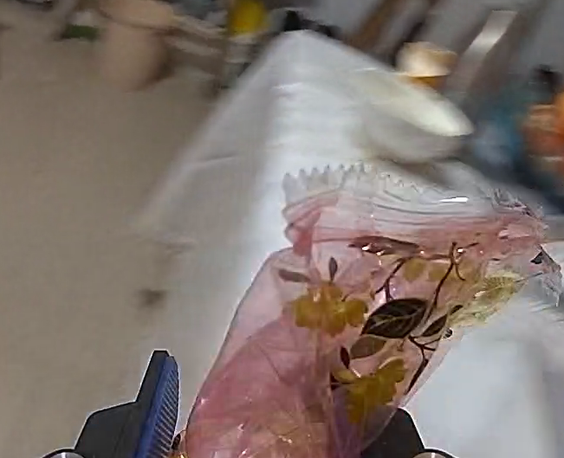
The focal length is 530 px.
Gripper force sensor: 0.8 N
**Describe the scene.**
A gripper at the bottom of the view is at a shiny, see-through pink bag printed with yellow flowers and dark leaves. Behind it is a white-covered surface with a pale bowl-like object on it. The background is blurred, with a beige floor on the left and assorted clutter along the top.

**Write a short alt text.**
A robot's view of a translucent item with a floral print in front of a white-covered surface.

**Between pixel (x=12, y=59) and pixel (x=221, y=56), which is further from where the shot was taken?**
I think pixel (x=221, y=56).

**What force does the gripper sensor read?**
The gripper force sensor reads 0.8 N.

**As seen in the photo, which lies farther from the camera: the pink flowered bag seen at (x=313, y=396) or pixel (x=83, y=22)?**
Pixel (x=83, y=22) is the farther one.

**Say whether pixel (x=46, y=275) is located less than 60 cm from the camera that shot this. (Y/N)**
N

